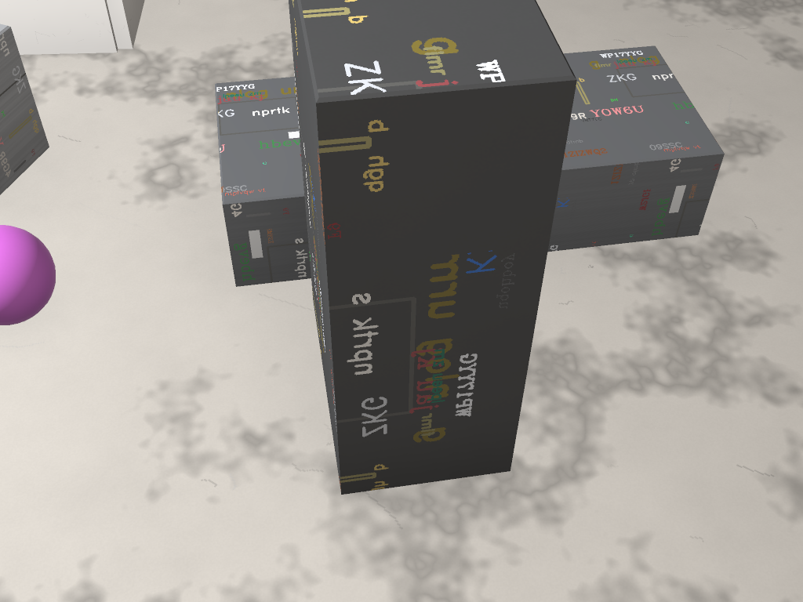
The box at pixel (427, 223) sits 25cm from the camera.
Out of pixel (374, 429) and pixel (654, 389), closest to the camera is pixel (374, 429).
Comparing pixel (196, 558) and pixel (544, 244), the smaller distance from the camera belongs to pixel (544, 244).
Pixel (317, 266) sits 31cm from the camera.
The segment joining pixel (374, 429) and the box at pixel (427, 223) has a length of 9cm.
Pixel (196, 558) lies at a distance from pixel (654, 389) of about 18cm.
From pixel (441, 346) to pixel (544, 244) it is 5cm.
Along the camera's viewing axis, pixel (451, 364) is 29cm out.
